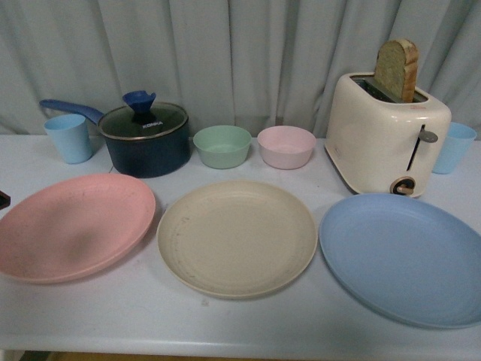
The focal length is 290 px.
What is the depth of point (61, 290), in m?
0.37
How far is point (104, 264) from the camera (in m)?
0.38
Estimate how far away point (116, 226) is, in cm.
46.2
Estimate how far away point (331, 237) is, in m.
0.43
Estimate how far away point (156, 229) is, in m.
0.42
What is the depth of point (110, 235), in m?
0.44
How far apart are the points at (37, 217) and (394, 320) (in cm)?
51.1
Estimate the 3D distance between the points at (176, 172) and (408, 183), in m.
0.42
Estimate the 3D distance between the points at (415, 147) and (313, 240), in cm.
21.2
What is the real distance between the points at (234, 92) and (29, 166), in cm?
45.2
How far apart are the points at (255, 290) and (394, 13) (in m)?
0.54
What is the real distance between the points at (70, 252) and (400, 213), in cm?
50.6
